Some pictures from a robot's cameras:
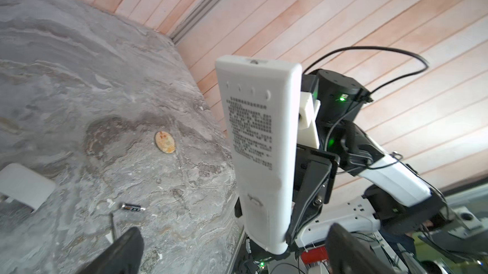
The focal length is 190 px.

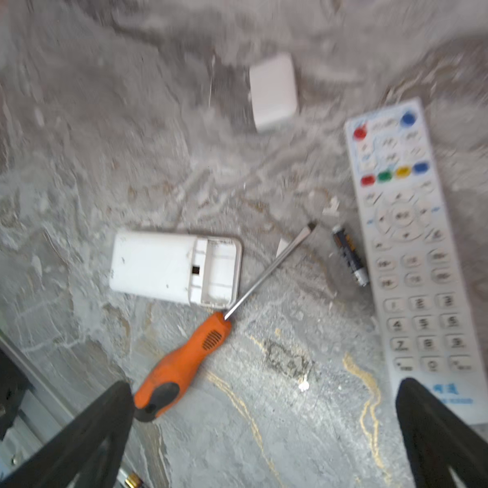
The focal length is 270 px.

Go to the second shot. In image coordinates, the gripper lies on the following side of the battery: left.
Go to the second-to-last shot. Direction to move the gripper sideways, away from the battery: right.
